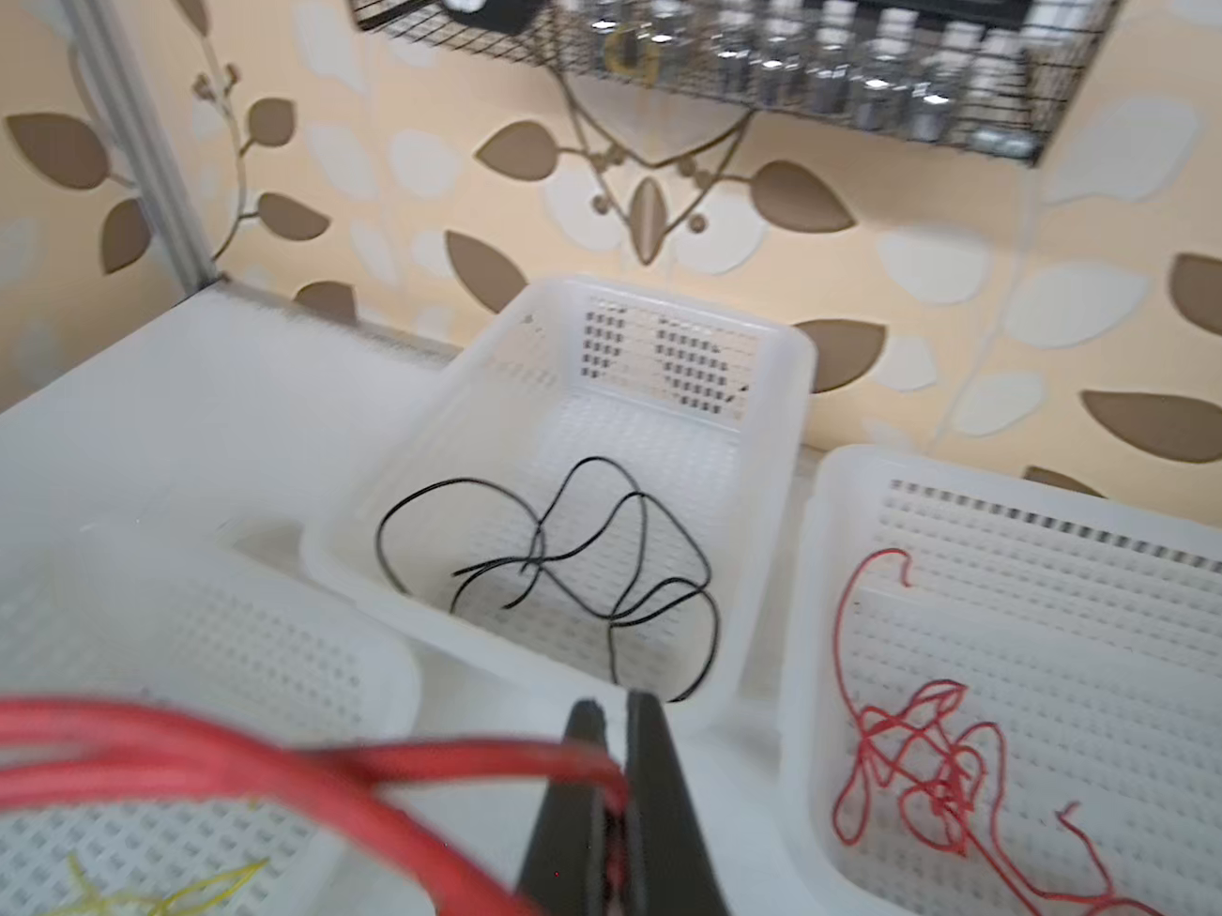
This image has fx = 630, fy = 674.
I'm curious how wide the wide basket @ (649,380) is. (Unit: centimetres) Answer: 26.0 centimeters.
